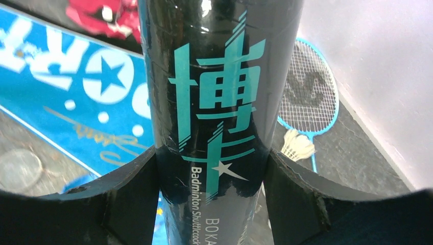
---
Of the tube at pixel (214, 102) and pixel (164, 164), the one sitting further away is pixel (164, 164).
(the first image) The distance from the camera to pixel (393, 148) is 50.0 cm.
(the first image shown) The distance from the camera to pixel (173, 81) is 8.2 cm.
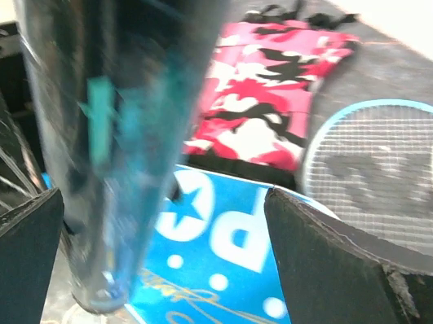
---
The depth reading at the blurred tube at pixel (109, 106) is 11.4 cm.
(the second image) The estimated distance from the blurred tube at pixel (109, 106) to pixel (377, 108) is 49.4 cm.
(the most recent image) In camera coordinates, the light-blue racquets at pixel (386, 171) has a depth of 47.2 cm.
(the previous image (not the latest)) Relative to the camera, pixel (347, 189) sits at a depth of 7.5 cm.
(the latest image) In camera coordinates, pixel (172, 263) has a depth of 46.8 cm.
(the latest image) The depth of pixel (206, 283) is 44.1 cm.
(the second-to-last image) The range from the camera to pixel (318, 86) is 51.2 cm.
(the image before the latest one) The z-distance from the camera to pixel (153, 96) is 9.4 cm.
